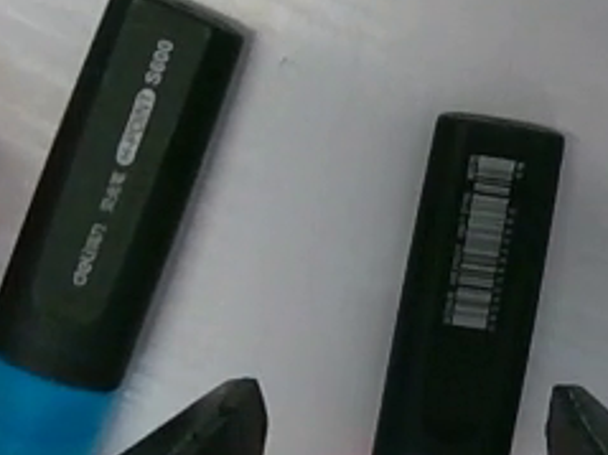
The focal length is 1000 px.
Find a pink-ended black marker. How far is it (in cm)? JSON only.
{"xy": [476, 260], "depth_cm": 18.4}
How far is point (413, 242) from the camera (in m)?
0.189
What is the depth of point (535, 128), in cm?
18.4
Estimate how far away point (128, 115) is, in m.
0.175
